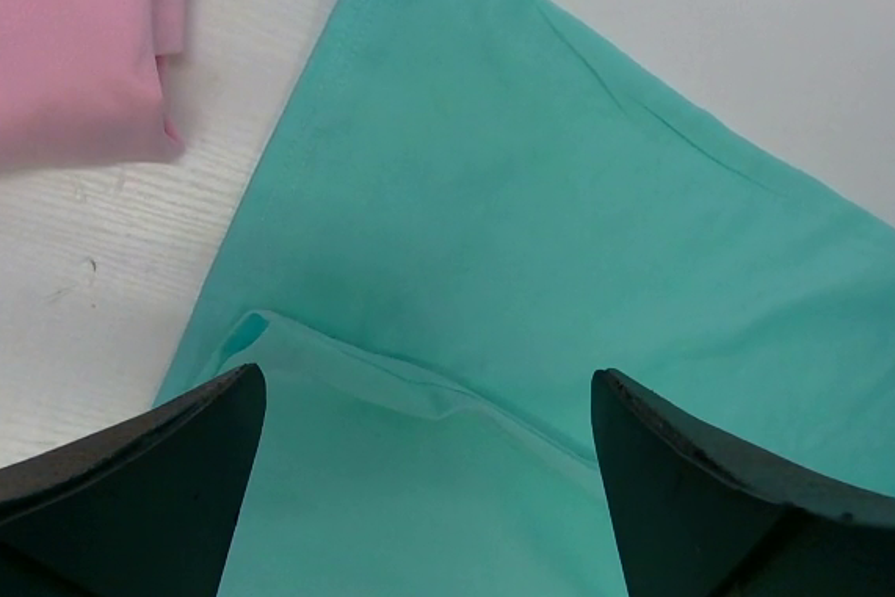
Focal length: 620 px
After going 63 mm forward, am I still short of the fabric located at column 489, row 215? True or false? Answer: True
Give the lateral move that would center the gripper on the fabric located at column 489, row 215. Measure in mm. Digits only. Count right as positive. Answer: +20
